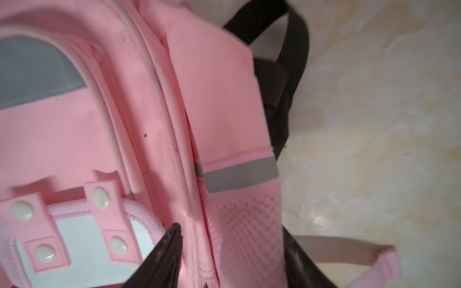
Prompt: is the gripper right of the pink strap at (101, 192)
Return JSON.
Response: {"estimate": true}

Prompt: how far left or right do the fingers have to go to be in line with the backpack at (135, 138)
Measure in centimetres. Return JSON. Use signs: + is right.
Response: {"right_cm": -5.9}

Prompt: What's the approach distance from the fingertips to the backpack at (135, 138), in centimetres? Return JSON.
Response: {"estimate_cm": 2.9}

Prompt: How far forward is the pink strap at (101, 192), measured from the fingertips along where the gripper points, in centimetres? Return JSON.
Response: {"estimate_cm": 1.5}

